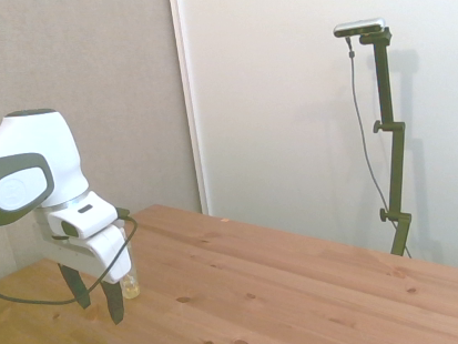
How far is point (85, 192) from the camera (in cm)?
64.1
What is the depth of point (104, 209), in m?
0.626
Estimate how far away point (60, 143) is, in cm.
60.4
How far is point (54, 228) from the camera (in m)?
0.619
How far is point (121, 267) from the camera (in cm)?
62.2
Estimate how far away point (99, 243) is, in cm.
60.2
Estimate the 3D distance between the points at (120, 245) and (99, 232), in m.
0.035
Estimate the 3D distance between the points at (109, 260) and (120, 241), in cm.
3.0
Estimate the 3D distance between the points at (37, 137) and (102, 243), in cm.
16.8
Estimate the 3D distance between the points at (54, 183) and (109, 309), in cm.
22.2
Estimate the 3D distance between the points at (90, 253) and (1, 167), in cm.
18.0
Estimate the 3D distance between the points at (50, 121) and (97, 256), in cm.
19.9
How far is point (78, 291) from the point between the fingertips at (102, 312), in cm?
5.4
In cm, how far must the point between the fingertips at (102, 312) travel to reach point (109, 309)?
5.6
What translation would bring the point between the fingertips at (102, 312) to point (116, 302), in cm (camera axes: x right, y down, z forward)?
3.4, -3.1, -4.5
